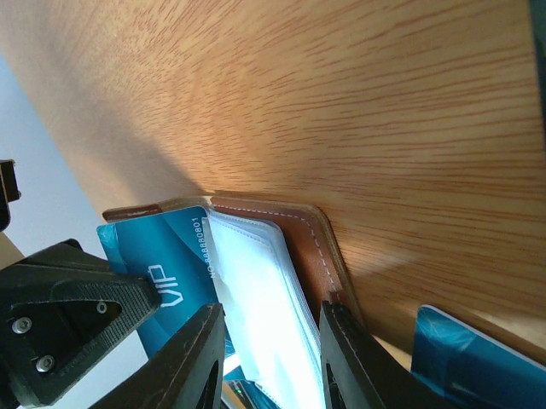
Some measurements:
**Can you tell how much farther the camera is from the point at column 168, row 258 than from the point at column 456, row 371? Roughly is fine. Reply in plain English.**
Looks like 0.07 meters.

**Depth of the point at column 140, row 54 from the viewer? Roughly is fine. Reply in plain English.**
Somewhere near 0.12 meters.

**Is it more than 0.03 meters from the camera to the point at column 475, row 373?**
Yes

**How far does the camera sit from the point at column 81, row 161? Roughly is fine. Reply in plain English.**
About 0.38 meters from the camera.

